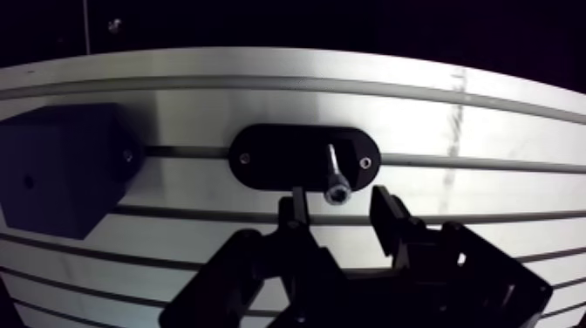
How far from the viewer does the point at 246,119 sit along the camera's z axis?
8.93 inches

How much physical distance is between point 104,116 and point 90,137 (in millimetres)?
24

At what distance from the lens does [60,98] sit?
222 millimetres

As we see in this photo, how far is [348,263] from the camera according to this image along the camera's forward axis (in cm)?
26.3

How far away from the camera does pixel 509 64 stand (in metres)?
0.210

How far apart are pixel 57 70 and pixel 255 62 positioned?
6.25 inches

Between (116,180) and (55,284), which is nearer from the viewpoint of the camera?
(116,180)

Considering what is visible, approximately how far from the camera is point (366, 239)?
0.256 metres

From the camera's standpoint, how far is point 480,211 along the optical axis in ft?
0.812

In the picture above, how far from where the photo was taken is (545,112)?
0.224m

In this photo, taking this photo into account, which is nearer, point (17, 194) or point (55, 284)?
point (17, 194)

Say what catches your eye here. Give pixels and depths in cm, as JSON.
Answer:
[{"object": "black oval holder", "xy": [270, 157], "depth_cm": 22.4}, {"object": "dark block", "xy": [61, 170], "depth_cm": 16.4}]

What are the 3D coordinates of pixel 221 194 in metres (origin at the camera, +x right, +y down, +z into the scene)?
(-0.044, 0.020, 0.244)

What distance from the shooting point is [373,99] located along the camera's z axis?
22.1 cm

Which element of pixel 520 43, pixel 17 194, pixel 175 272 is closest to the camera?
pixel 17 194

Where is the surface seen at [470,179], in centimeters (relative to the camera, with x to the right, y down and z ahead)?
(15.3, 1.0, 23.9)

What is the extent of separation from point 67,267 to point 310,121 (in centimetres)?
27.1

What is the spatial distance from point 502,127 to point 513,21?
0.288 feet
